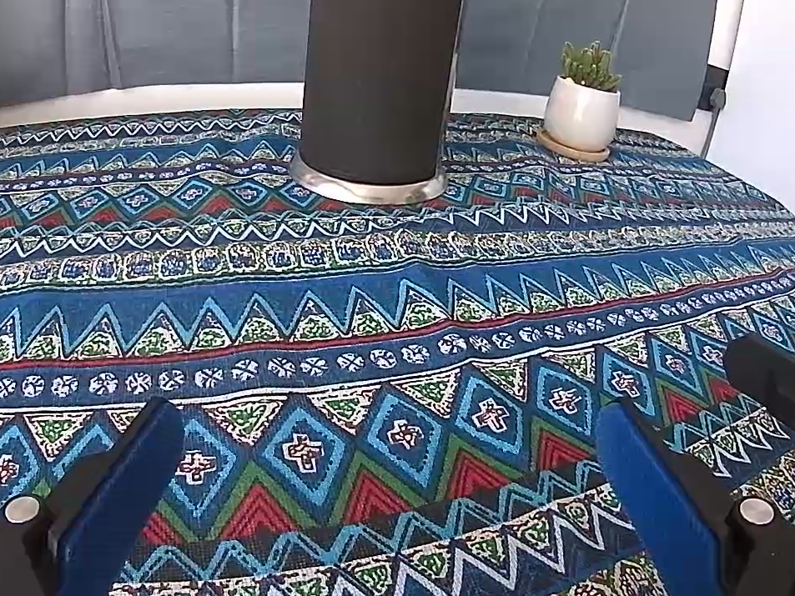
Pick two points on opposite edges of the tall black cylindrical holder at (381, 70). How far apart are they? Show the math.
Real span ≈ 9.8 cm
Opposite edges: (305, 70), (452, 87)
Apparent span = √((452 − 305)² + (87 − 70)²) = 148 px
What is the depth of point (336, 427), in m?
0.177
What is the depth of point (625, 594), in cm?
12.1
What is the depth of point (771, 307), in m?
0.286
